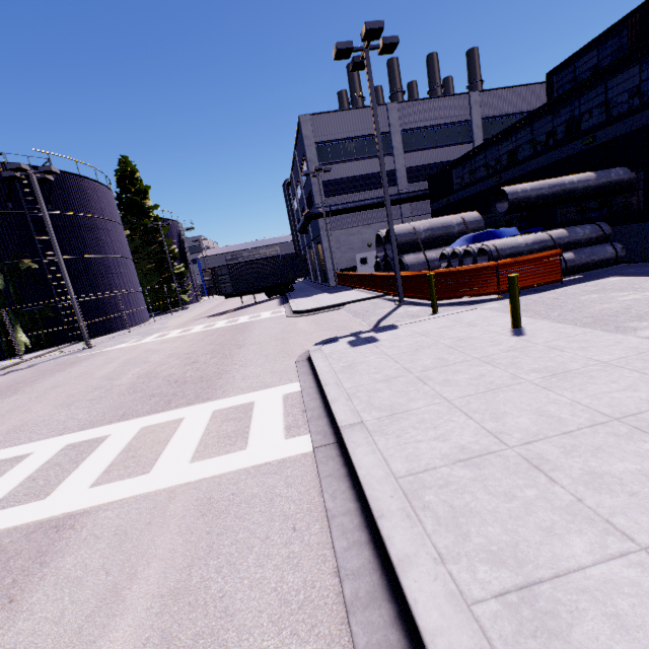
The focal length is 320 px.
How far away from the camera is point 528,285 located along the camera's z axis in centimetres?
1163

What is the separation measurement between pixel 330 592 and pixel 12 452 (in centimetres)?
725

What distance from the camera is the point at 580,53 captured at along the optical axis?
1652 cm

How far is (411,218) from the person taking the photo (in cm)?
3106

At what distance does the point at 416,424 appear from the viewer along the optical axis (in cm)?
414

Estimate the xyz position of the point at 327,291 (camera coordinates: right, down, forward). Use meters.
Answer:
(0.21, -2.74, 26.94)

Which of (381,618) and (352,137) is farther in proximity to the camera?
(352,137)

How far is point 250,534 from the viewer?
3.22 m

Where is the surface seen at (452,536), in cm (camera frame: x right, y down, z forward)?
(98, 163, 248)

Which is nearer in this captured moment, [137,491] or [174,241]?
[137,491]

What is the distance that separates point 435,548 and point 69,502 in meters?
4.71

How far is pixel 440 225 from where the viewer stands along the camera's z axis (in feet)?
63.0

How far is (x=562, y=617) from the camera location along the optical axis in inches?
73.1

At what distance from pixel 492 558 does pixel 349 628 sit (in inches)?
43.5

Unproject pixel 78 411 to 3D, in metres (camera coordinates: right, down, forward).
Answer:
(-6.17, 2.18, 8.15)

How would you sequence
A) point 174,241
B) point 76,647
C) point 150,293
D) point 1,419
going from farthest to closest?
1. point 174,241
2. point 150,293
3. point 1,419
4. point 76,647

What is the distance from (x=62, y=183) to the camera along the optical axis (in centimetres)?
2339

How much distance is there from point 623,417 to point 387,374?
3219 millimetres

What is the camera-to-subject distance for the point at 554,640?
176 cm

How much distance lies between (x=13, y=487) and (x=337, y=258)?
27967mm

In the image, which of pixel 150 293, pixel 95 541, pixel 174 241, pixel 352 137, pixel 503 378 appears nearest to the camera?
pixel 95 541

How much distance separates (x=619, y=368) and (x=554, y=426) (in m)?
1.98
